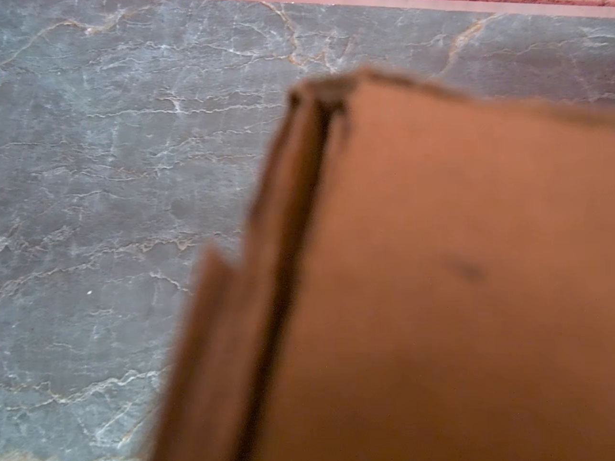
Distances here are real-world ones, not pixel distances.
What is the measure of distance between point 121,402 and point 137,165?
0.135 m

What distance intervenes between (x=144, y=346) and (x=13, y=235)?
0.411 feet

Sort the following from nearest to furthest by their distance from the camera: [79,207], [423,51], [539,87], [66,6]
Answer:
[539,87] → [423,51] → [79,207] → [66,6]

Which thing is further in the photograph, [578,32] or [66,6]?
[66,6]

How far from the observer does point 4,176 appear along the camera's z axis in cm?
24.9

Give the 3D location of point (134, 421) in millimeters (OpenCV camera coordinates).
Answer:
(-88, 92, 173)

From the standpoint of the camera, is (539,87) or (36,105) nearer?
(539,87)

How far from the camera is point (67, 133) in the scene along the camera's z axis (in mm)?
249

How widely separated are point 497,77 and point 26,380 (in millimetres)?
317

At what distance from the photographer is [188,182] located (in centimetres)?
21.2

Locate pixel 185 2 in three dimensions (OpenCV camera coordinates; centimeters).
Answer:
(-9.3, -16.6, 26.6)

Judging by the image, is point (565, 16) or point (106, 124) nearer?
point (565, 16)

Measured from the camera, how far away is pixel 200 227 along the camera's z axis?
20.0 centimetres

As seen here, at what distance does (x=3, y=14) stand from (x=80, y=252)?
0.804 feet

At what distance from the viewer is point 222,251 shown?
192 millimetres

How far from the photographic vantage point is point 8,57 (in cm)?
29.0

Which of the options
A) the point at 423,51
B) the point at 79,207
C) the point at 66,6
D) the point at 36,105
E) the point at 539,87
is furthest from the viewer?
the point at 66,6

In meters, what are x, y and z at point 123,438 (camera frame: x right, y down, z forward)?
(-0.093, 0.100, 0.172)

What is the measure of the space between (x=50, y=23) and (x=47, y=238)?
7.30 inches

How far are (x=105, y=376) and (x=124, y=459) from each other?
4.1 cm

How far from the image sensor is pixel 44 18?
297 mm

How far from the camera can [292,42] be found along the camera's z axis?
9.05 inches

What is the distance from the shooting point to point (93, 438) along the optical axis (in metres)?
0.175
